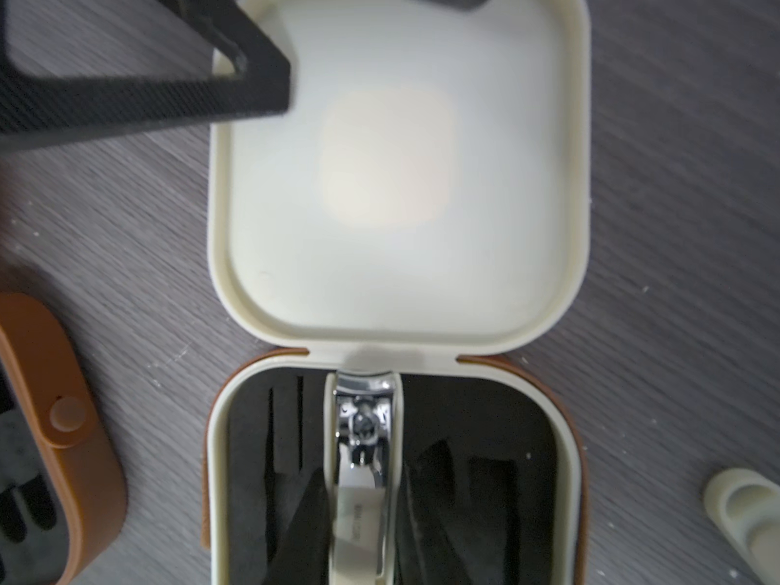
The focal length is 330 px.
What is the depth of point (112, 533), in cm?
12.1
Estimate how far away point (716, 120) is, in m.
0.091
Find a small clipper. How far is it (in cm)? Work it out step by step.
Pixel: (377, 407)
Endpoints: (331, 478), (399, 478)
Size in the image = 399 - 331 = 68 px
Real size: about 1.7 cm
Depth = focal length * real size / size in the image = 330 * 1.7 / 68 = 8.2 cm
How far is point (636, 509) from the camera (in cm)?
10.1
